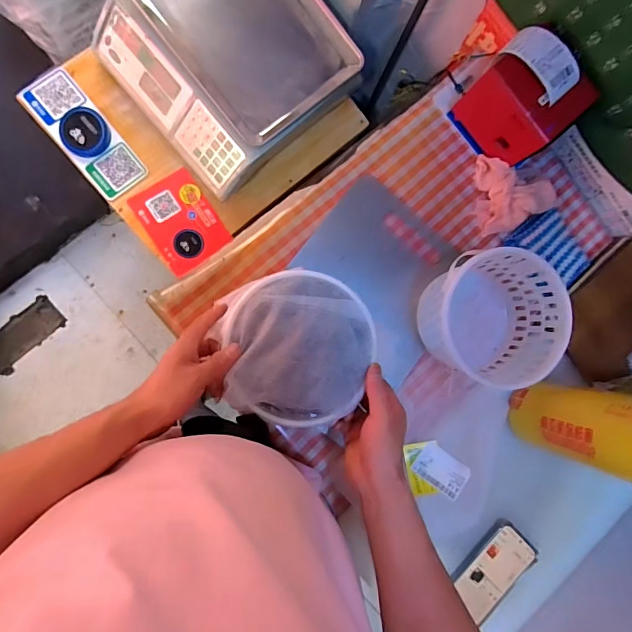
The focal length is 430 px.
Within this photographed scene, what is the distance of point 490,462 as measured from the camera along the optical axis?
57.1cm

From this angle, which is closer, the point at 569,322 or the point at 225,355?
the point at 225,355

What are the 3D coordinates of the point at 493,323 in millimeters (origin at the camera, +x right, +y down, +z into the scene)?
(271, 12, 651)

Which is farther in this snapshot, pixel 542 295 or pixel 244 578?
pixel 542 295

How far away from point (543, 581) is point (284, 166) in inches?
30.74

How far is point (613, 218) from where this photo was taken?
0.699 metres

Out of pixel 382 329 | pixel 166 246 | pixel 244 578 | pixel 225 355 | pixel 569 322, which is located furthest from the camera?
pixel 166 246

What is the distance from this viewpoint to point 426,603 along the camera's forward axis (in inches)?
15.21

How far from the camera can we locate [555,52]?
1.799 ft

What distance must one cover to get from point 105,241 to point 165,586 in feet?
4.256

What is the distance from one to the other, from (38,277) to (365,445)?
125.0cm

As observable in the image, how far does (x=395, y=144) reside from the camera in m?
0.647

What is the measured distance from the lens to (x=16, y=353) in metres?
1.284

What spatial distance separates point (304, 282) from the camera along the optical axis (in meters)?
0.482

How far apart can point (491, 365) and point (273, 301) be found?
366mm

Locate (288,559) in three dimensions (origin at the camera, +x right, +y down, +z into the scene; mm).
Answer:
(-19, 166, 292)

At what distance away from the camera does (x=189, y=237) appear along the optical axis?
2.435 feet

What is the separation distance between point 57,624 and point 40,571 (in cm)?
6.9

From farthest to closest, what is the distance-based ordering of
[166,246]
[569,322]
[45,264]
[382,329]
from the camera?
[45,264]
[166,246]
[382,329]
[569,322]

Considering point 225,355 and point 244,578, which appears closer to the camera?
point 244,578

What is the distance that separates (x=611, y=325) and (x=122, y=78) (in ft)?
2.900

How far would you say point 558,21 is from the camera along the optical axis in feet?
1.864

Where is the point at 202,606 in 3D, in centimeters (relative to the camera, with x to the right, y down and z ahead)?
(-6.2, 15.9, 23.4)
